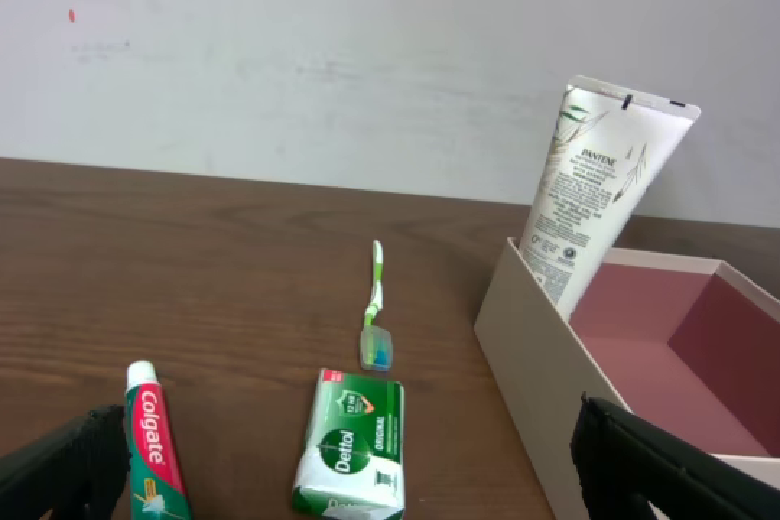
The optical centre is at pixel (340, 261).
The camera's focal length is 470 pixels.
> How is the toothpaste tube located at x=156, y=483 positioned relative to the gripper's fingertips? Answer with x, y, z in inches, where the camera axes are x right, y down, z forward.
(-3.6, 3.1, 5.5)
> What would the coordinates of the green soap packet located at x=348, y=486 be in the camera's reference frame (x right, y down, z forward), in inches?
(0.1, 4.5, 9.3)
